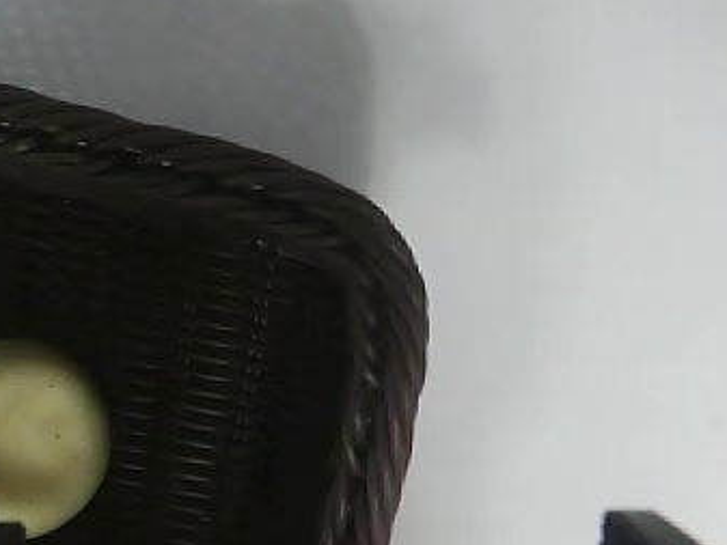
1. What's the spatial distance between the point at (x=406, y=24) and the basket seen at (x=382, y=283) in centimeters? Round it.
Approximately 12 centimetres.
2. Please give distance of the point at (x=650, y=278) from the point at (x=363, y=33). Use centimeters. Round it.
Approximately 11 centimetres.
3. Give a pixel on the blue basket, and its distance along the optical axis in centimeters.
Not found.
